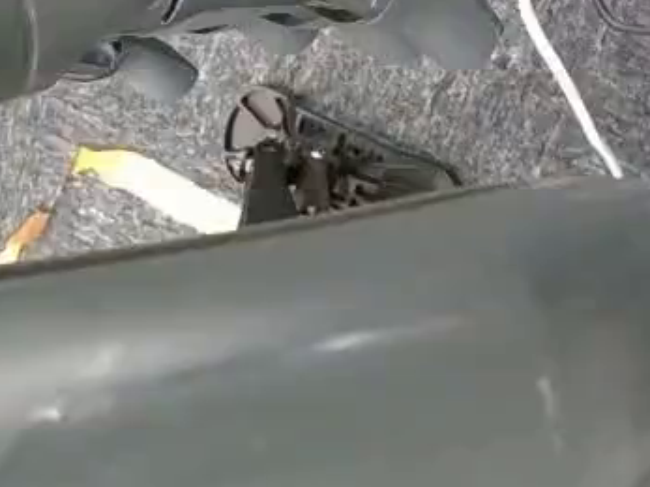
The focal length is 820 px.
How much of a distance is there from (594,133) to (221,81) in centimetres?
34.3

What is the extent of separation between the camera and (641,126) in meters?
0.62

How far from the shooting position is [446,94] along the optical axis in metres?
0.68

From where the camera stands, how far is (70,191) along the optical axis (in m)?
0.91

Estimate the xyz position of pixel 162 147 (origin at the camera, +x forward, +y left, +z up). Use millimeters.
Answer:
(832, 169, 99)

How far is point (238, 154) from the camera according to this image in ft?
2.44

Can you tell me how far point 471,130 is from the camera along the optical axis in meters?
0.68

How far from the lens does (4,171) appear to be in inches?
37.39

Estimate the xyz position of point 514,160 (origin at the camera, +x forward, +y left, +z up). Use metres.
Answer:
(0.669, -0.152, 0.067)

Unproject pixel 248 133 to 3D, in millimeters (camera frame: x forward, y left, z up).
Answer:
(751, 72, 101)

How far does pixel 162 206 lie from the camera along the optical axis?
85.6 centimetres

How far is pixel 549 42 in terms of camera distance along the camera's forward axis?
0.63 metres

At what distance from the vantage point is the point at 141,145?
84.4 centimetres
